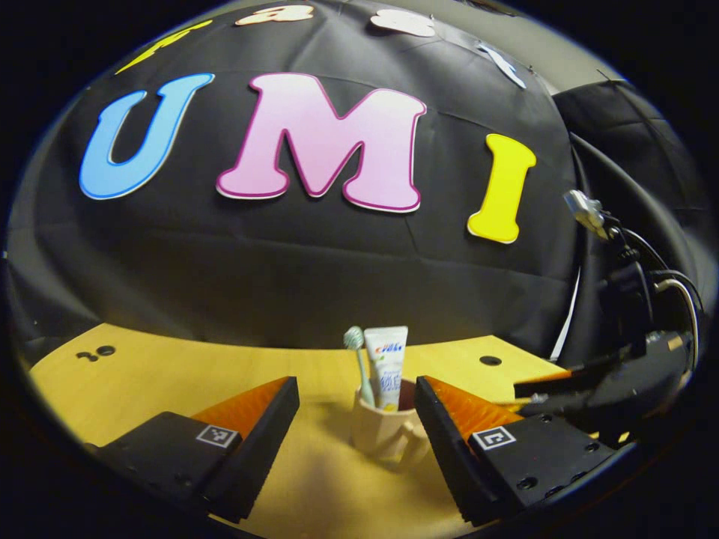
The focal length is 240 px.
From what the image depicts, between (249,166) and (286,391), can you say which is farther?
(249,166)

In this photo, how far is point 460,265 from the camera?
49.4 cm

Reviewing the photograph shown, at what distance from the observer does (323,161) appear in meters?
0.37

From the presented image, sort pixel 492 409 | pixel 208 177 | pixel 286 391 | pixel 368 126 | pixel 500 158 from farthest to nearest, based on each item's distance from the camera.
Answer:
pixel 500 158 > pixel 368 126 > pixel 208 177 > pixel 286 391 > pixel 492 409

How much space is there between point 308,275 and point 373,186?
214mm

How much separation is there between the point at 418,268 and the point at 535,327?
1.760ft

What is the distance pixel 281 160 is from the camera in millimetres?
350

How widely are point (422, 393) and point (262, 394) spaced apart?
9.4 centimetres

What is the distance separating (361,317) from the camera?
47.8 centimetres

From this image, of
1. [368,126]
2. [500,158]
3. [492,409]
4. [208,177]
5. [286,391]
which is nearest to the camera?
[492,409]

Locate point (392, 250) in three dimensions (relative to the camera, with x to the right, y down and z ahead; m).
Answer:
(0.063, -0.041, 0.449)

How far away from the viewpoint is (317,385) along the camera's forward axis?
1.120ft

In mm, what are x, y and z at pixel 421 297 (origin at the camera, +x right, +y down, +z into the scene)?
(131, 67, 493)

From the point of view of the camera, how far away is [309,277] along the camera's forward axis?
427mm

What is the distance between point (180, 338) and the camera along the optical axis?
39.1 centimetres

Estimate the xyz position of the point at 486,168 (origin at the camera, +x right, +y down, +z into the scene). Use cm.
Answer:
(28.9, -26.3, 44.8)

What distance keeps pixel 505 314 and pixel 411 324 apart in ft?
0.97

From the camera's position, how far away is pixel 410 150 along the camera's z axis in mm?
402

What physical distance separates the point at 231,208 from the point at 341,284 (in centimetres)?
25.2

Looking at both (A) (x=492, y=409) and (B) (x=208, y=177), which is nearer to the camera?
(A) (x=492, y=409)

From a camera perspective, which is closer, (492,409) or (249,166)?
(492,409)

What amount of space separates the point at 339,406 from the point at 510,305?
0.53 meters

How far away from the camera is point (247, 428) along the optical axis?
7.4 cm
